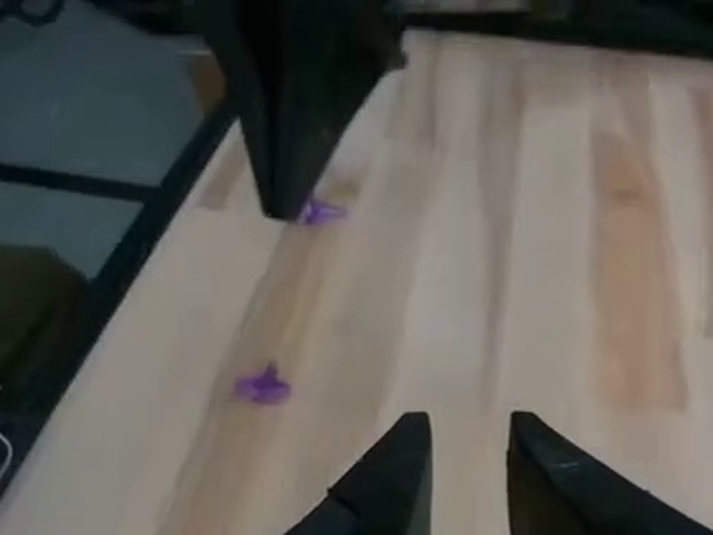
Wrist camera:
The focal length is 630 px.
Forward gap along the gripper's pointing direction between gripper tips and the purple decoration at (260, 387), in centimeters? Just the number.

16

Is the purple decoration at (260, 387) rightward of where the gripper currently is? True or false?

False.

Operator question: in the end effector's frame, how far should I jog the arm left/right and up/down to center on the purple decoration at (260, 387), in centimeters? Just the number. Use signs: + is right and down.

(-8, 6)

